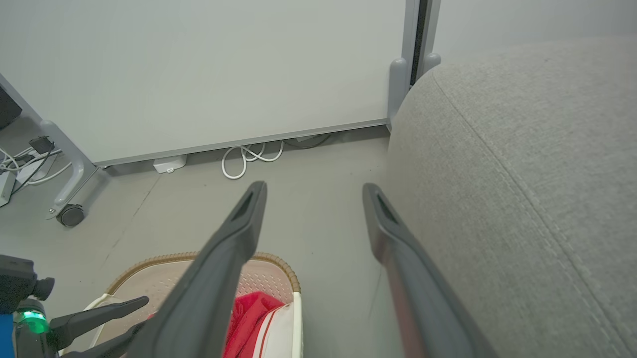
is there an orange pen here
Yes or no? No
Depth estimate for pixel <526, 97>, please. Answer in centimeters. Reply in plain English. Pixel <526, 97> sits about 20.1 cm away.
I want to know how far pixel <435, 53> is from the camera. Answer in centimeters. Reply in plain English. 56.6 cm from the camera.
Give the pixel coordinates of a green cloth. There isn't a green cloth in this view.
depth from camera for the pale panel @ <198, 75>
Answer in centimeters. Reply in plain English. I'd say 57.2 cm.
